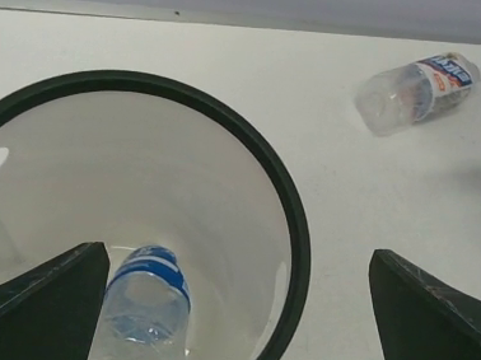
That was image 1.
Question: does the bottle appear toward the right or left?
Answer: Right.

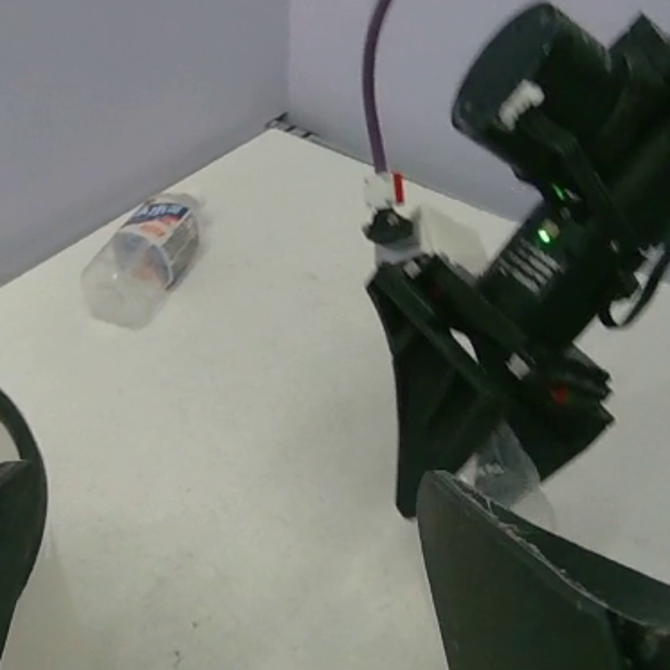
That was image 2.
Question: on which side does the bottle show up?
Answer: Left.

